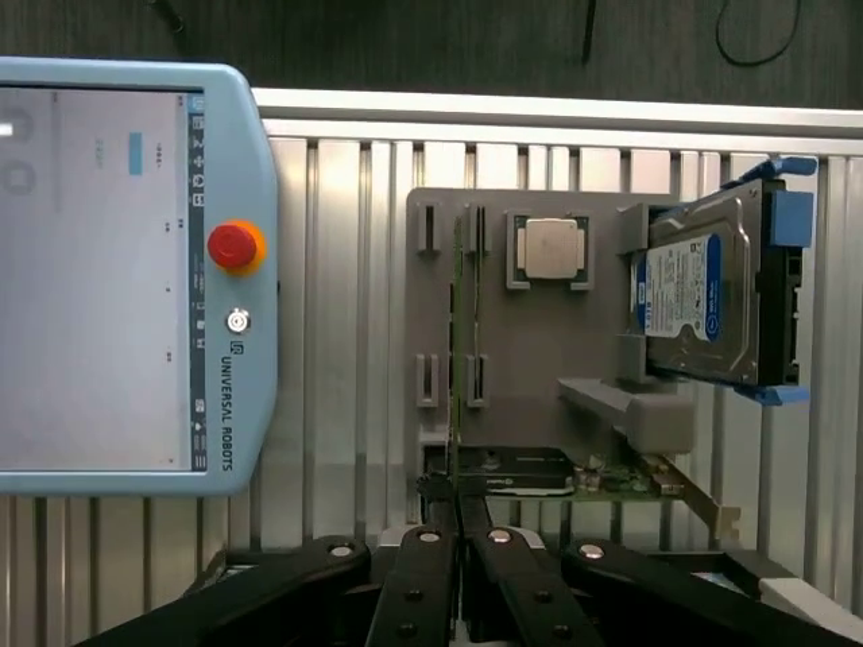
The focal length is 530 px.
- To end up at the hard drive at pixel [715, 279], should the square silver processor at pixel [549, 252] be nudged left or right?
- right
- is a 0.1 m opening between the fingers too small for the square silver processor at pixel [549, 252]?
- no
